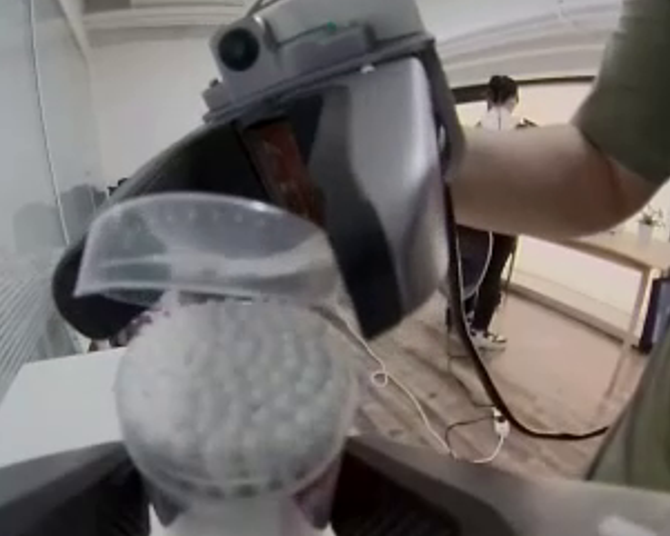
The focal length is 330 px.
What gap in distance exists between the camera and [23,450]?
0.343 metres

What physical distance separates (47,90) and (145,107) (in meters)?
2.127

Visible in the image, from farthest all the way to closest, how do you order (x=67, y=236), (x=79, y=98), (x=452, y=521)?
(x=79, y=98) → (x=67, y=236) → (x=452, y=521)

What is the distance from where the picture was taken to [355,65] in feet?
0.346

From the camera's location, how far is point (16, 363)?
561 mm

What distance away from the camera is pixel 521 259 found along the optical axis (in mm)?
3267

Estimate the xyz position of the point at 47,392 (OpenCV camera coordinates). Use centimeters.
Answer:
(-55.7, 25.7, 48.0)

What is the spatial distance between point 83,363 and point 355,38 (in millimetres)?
798

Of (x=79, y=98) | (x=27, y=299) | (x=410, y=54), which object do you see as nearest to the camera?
(x=410, y=54)

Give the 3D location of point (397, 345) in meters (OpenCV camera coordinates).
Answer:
(0.404, 0.487, 2.167)

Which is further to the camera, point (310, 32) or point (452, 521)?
point (310, 32)

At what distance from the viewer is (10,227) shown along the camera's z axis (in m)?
0.647

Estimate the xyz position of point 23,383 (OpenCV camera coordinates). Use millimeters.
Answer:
(-645, 254, 486)

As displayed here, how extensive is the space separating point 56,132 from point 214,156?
6.052 ft

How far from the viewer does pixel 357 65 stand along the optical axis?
0.344 ft

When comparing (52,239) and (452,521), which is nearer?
(452,521)

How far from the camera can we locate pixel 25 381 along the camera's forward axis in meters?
0.494

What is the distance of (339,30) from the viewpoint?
10.7 cm

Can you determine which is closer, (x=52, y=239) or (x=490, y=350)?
(x=52, y=239)

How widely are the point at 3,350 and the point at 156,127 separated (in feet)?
10.882

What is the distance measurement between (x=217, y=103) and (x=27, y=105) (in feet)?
4.687

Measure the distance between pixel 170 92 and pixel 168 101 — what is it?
0.104 metres

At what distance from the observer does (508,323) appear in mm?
2487
